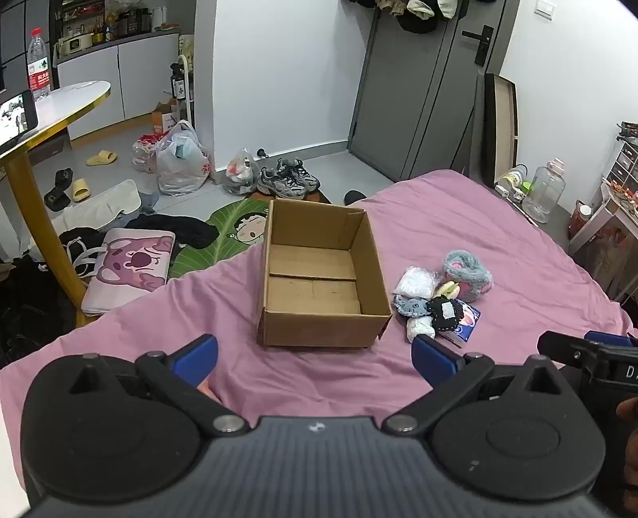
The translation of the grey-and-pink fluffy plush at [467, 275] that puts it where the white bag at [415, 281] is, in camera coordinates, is 8 centimetres to the left, 1 centimetre down and 3 centimetres forward.
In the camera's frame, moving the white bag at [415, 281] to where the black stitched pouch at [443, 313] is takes 2 centimetres to the right, 4 centimetres down and 6 centimetres back.
